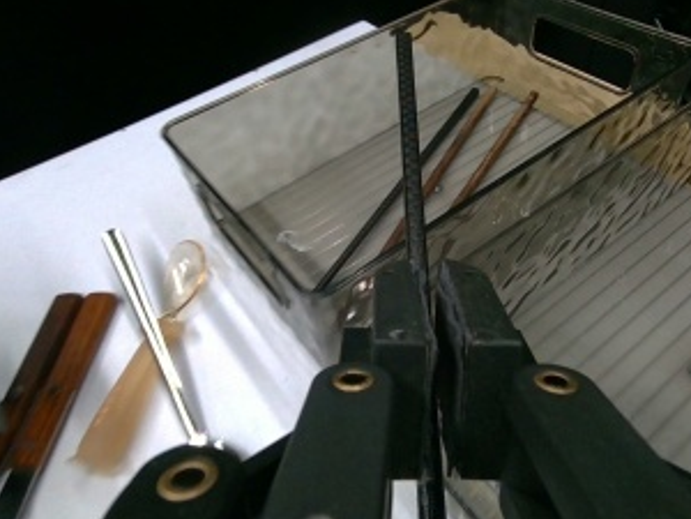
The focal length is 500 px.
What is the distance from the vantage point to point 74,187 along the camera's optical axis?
0.378 meters

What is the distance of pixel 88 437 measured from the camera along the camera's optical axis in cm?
23.0

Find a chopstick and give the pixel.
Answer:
(408, 160)

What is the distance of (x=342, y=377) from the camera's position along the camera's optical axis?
0.070 meters

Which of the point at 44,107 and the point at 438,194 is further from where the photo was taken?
the point at 44,107

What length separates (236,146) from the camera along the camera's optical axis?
0.306 m

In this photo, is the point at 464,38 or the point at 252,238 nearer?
the point at 252,238

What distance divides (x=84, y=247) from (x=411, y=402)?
1.042ft

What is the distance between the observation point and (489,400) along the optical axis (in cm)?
7.1

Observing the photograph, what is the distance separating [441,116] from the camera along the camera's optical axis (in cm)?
37.0

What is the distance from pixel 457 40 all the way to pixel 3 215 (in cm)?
34.8

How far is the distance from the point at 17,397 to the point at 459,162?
0.284 metres

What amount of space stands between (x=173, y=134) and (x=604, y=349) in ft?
0.810

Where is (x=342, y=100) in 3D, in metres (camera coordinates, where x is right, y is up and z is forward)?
(-0.002, 0.105, 0.332)

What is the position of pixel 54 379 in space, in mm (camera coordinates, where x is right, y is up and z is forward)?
(-146, -61, 260)

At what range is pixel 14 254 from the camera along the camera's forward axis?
1.115 ft

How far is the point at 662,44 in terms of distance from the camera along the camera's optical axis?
276mm

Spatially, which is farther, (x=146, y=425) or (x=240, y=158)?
(x=240, y=158)
